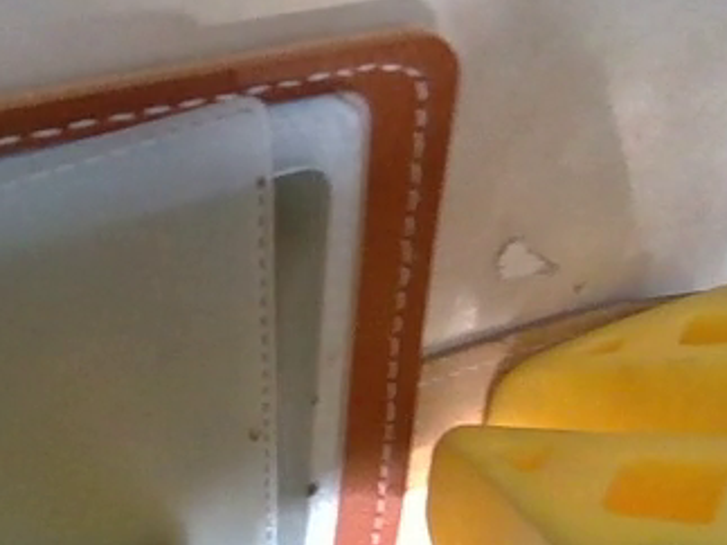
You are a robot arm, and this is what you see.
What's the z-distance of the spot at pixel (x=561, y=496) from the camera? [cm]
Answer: 8.5
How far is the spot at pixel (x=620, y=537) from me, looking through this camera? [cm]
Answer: 7.8
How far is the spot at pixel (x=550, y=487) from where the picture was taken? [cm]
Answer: 8.8
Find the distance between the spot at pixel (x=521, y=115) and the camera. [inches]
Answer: 3.8
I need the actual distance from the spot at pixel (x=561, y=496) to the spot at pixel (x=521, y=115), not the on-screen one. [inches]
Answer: 1.5
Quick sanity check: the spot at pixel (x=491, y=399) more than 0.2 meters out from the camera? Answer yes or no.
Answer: No
